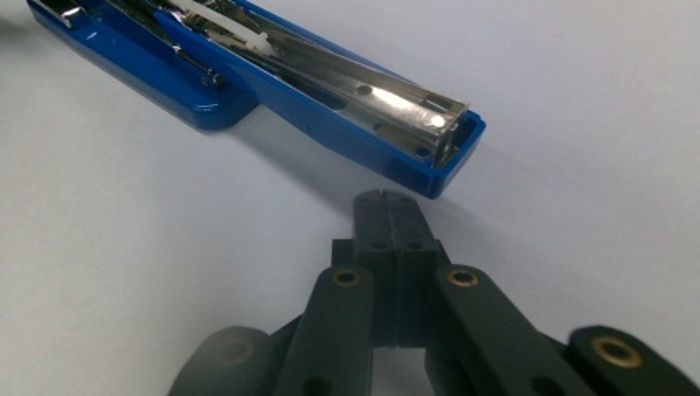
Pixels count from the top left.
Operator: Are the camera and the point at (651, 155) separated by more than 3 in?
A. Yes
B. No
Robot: A
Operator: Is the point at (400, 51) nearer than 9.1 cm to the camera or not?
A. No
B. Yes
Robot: A
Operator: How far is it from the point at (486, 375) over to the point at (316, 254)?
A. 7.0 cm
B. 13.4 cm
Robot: A
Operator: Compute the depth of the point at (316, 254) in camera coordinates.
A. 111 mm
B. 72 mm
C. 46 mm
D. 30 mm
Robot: A
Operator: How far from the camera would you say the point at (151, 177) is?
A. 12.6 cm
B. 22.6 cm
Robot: A
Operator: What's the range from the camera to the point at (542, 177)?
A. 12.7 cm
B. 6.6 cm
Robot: A
